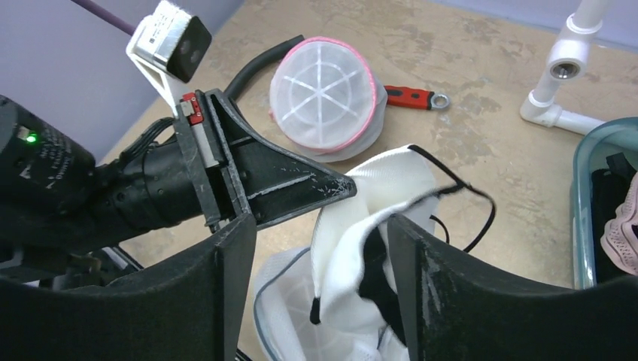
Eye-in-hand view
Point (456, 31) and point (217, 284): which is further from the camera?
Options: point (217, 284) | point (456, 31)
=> point (456, 31)
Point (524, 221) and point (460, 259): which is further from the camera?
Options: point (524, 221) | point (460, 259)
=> point (524, 221)
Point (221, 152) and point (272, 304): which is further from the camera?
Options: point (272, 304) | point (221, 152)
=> point (272, 304)
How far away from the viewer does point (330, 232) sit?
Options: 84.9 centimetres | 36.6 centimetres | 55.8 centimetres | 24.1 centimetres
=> 24.1 centimetres
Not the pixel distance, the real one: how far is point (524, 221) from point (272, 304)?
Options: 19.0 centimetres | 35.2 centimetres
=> 35.2 centimetres
